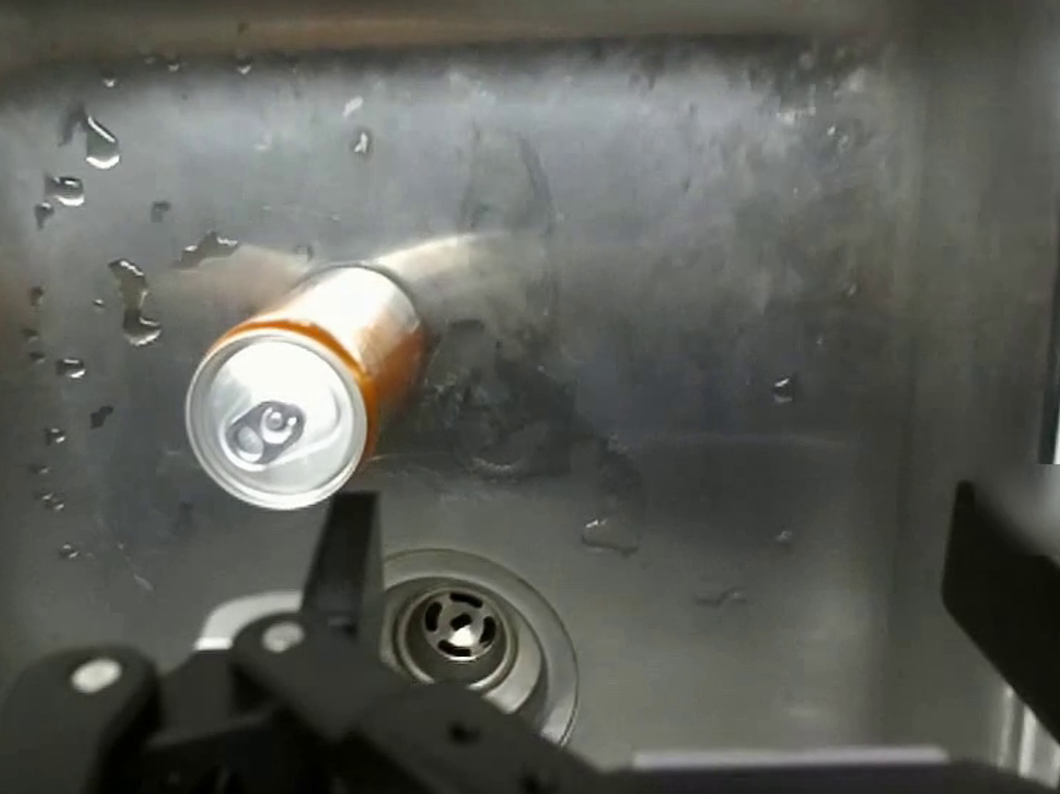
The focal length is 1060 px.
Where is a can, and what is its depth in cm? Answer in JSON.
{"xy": [305, 373], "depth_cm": 30.0}
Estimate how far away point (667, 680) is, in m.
0.413
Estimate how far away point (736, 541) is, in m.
0.394
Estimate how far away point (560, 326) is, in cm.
38.3
